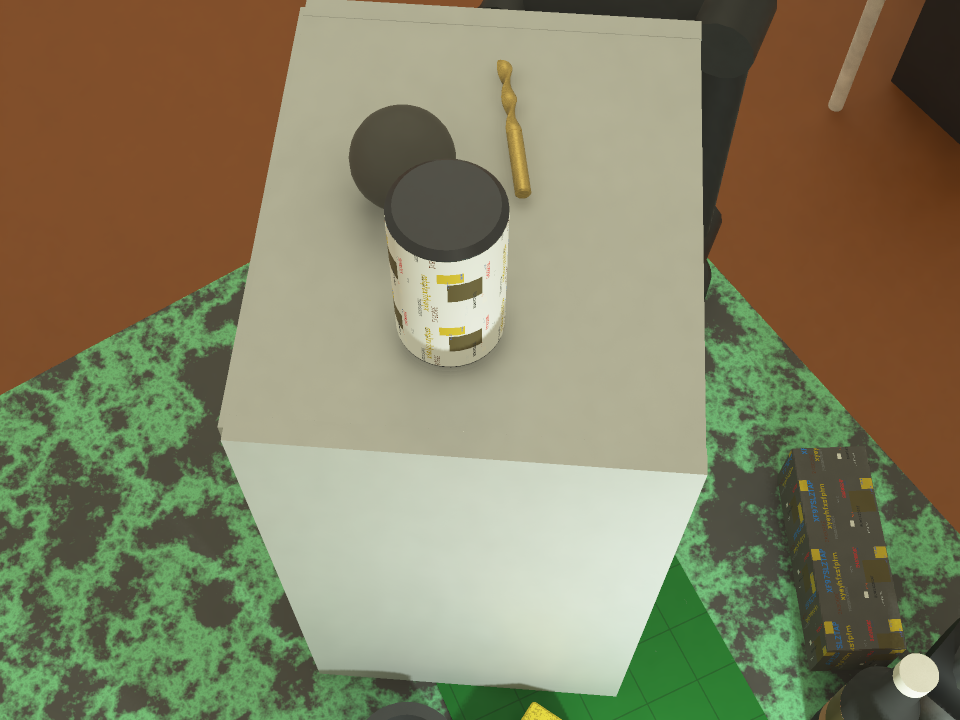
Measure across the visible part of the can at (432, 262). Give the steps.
True size ≈ 6.3 cm
Edge pixels: (389, 262), (506, 262)
Size in pixels = 506 - 389 = 117 px
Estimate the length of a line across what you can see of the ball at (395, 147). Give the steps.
True size ≈ 6.3 cm
Edge pixels: (353, 177), (437, 119)
Size in pixels = √((437 - 353)² + (177 - 119)²) = 102 px
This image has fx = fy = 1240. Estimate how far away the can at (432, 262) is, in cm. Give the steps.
Depth = focal length × true size / size in pixels = 1240 × 6.3 / 117 = 66.8 cm
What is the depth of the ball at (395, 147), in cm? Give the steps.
Depth = focal length × true size / size in pixels = 1240 × 6.3 / 102 = 76.6 cm
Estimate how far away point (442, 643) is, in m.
1.048
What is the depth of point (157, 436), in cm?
129.0
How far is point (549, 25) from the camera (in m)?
0.869
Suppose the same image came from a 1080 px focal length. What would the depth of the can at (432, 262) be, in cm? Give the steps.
Depth = focal length × true size / size in pixels = 1080 × 6.3 / 117 = 58.2 cm
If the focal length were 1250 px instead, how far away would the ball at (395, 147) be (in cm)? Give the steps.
Depth = focal length × true size / size in pixels = 1250 × 6.3 / 102 = 77.2 cm
